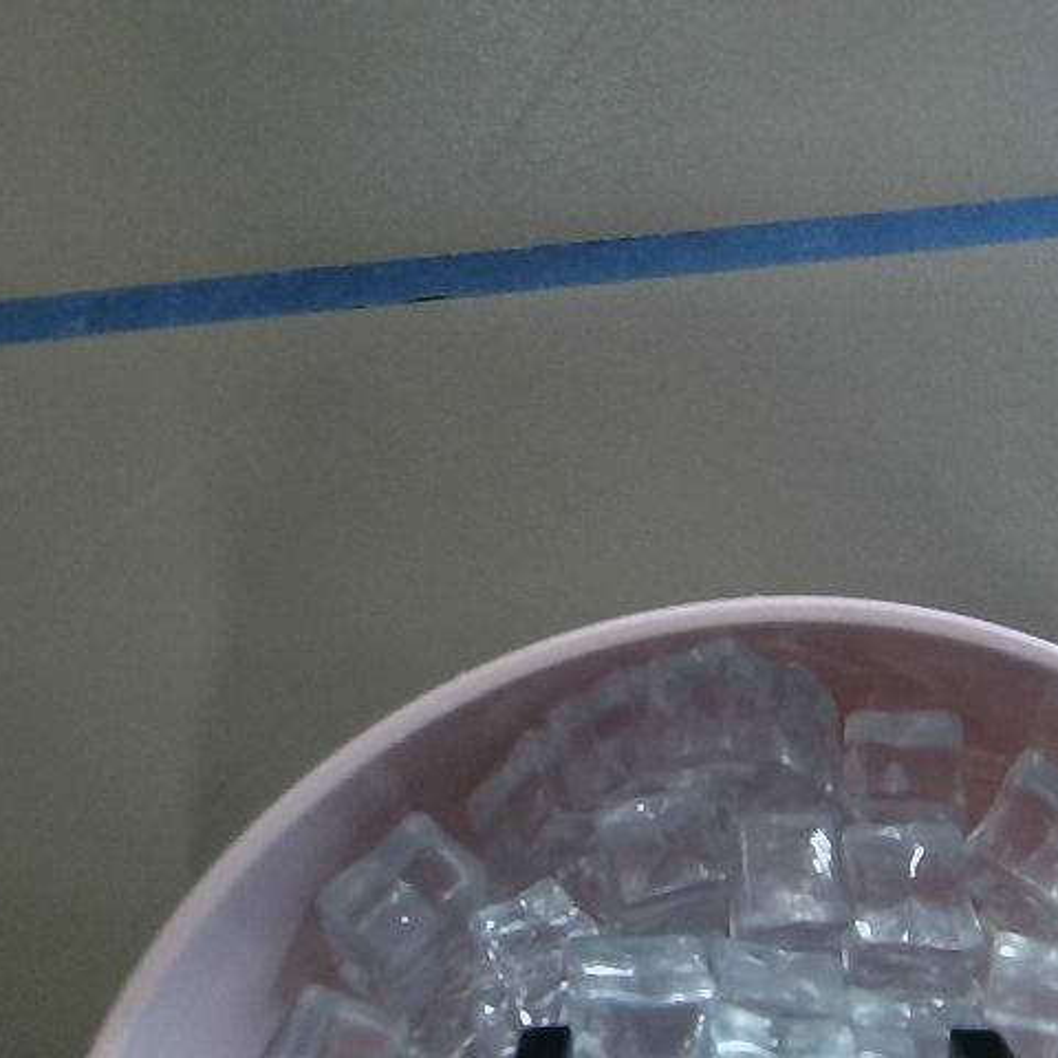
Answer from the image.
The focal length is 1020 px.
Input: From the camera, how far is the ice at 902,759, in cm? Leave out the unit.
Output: 19
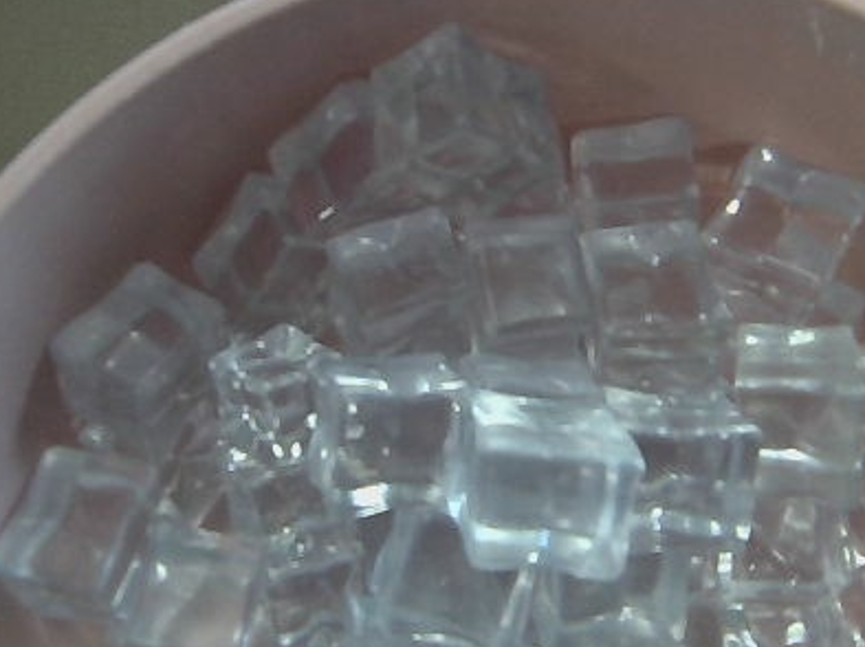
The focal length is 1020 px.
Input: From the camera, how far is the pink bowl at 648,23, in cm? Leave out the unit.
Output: 16
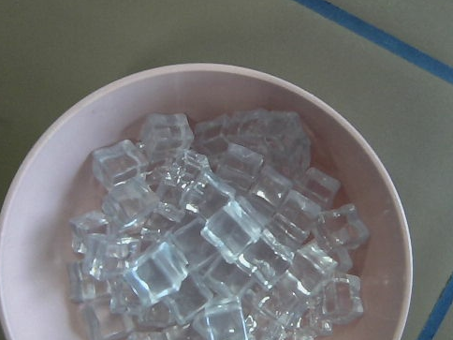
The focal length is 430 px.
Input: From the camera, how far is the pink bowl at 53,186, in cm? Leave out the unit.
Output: 23
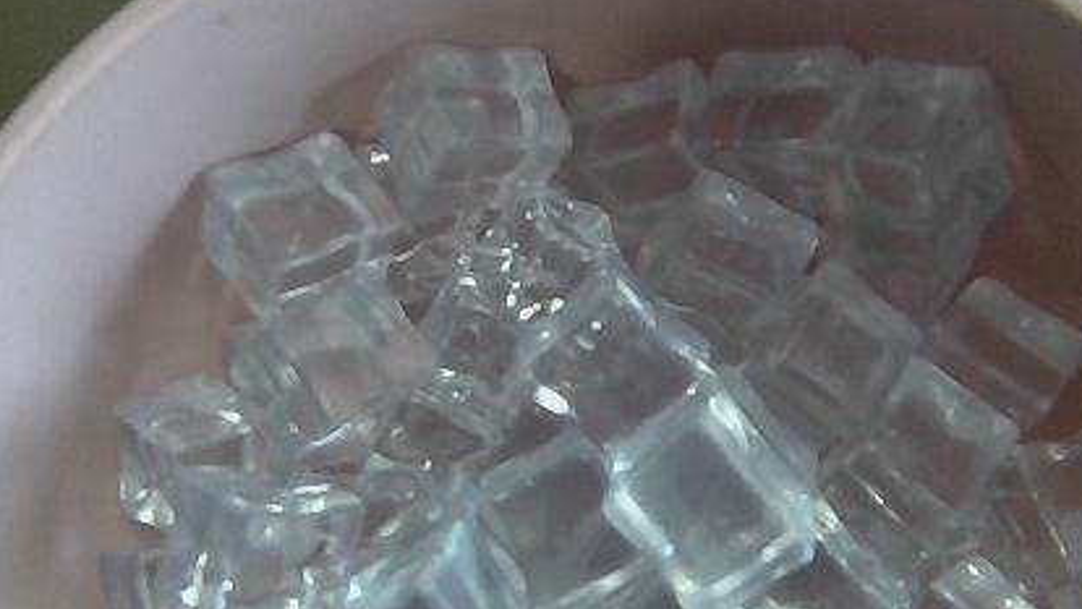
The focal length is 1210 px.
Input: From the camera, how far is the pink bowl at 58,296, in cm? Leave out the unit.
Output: 18
